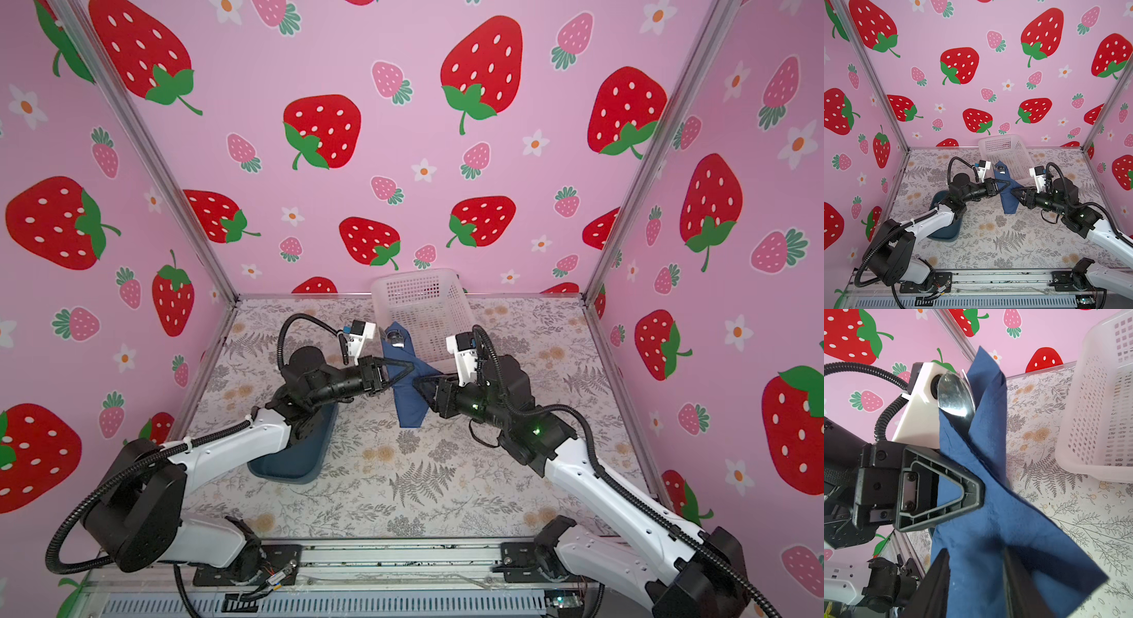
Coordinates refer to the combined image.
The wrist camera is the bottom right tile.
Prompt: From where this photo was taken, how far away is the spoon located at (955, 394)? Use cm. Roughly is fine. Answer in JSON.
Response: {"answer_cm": 12}

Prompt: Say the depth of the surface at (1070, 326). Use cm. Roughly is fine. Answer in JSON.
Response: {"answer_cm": 47}

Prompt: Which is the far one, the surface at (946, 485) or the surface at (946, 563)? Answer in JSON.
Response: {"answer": "surface at (946, 485)"}

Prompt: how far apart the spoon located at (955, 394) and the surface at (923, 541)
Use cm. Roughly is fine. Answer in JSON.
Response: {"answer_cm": 55}

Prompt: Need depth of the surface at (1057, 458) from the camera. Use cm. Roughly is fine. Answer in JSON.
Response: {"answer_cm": 28}

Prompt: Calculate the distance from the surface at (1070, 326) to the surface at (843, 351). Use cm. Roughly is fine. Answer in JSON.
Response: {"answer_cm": 68}

